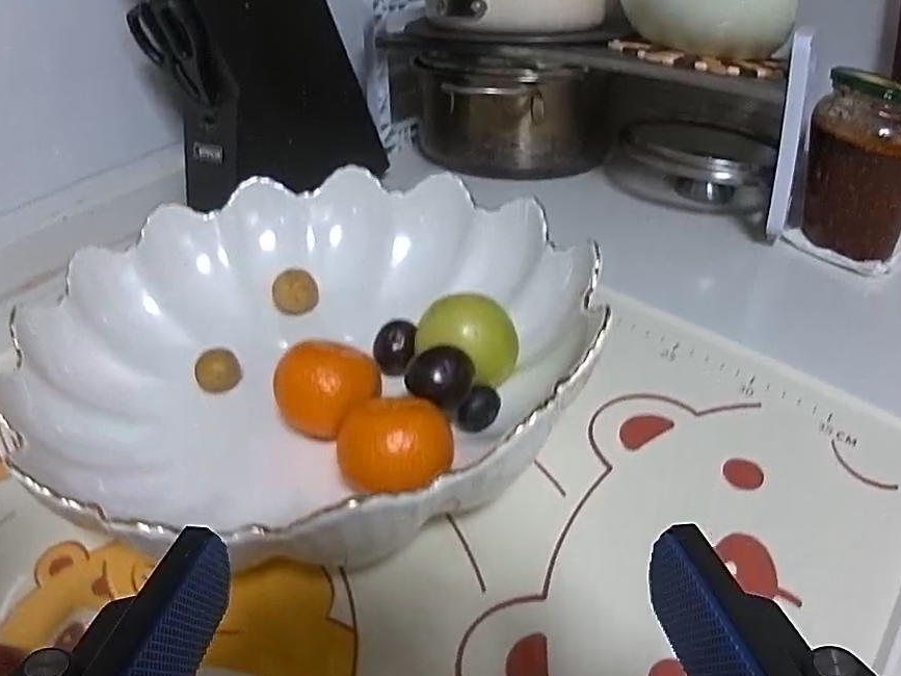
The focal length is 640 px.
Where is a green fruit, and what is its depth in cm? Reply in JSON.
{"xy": [469, 336], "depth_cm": 28.1}
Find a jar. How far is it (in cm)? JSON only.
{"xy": [864, 163], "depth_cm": 38.4}
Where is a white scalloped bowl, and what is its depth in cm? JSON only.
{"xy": [117, 371], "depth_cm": 31.2}
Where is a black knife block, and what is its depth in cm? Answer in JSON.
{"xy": [272, 58], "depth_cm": 42.9}
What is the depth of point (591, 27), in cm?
51.4
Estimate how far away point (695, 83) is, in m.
0.419
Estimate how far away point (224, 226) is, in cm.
37.7
